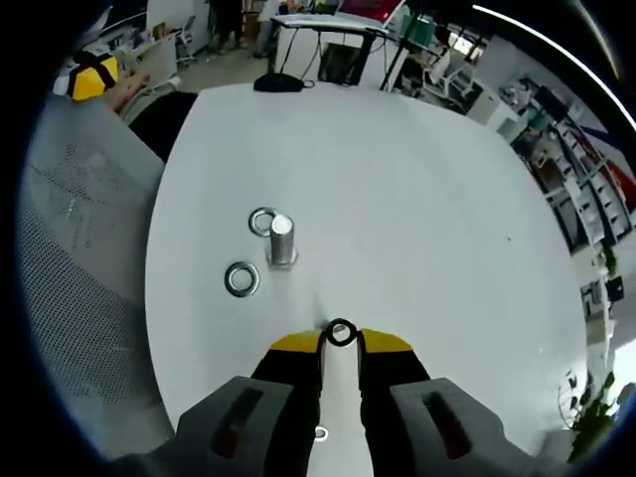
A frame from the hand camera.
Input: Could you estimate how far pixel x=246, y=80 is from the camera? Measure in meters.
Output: 1.855
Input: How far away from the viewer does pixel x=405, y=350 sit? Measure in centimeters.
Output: 8.2
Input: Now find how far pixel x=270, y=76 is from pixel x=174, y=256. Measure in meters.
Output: 0.412
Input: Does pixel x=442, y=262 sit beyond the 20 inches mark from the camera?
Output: No
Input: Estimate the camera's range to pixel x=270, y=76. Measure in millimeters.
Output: 345
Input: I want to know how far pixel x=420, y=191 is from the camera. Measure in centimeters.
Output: 30.4
